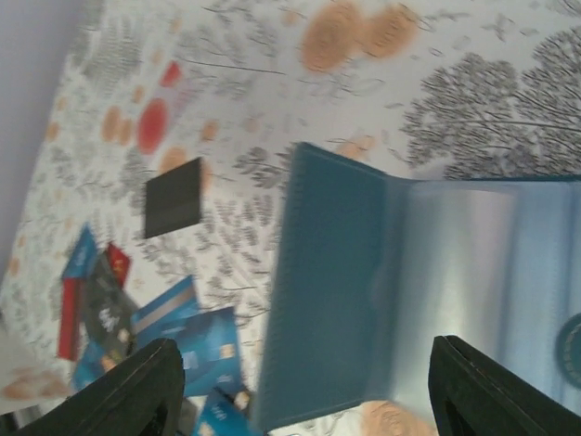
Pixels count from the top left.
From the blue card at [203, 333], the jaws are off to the right as seen in the photo.
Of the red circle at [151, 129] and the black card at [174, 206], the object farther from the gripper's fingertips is the red circle.
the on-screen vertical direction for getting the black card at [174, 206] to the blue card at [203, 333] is down
